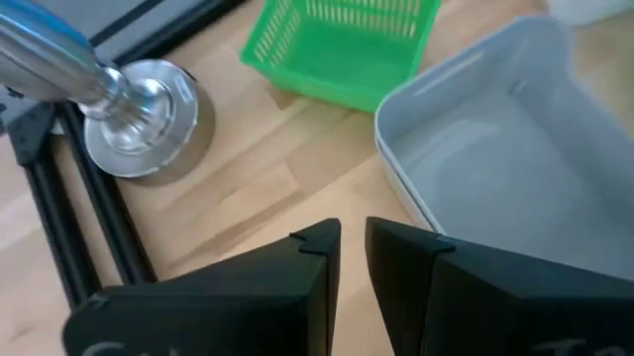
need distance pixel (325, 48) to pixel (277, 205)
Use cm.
I'd say 17.2 cm.
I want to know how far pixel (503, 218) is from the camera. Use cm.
Approximately 26.7 cm.
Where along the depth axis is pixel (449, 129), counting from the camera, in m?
That's 0.294 m.
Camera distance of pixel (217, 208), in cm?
Looks like 31.1 cm.
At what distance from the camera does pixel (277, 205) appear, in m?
I'd estimate 0.302 m.
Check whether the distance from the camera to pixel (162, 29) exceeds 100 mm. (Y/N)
Y
